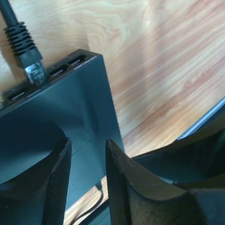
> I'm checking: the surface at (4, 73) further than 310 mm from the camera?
No.
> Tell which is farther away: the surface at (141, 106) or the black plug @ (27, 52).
The surface at (141, 106), by depth.
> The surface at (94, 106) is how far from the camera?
Maybe 15.3 cm.
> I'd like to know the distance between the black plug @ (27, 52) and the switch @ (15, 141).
The distance is about 5.0 cm.
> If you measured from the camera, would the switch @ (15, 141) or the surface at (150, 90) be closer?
The switch @ (15, 141).
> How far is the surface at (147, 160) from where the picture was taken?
Approximately 20.9 cm.
